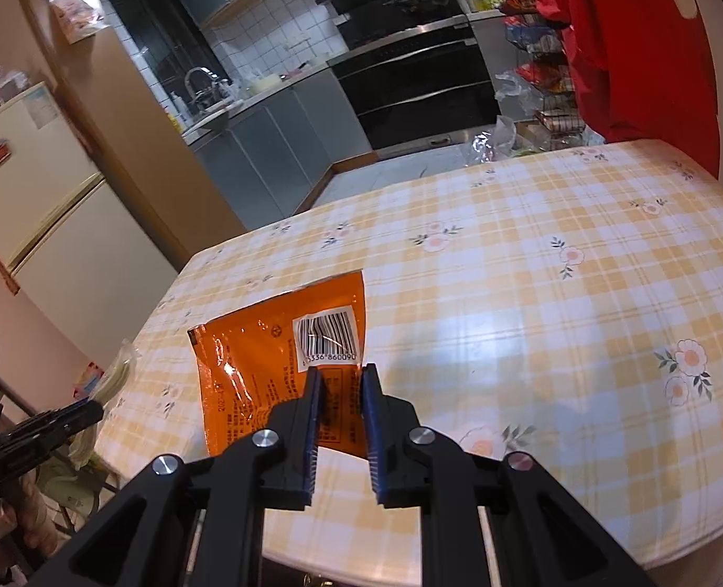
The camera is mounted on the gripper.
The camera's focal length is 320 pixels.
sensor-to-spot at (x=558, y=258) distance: 308 millimetres
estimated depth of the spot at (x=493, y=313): 299 millimetres
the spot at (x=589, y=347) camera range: 226 millimetres
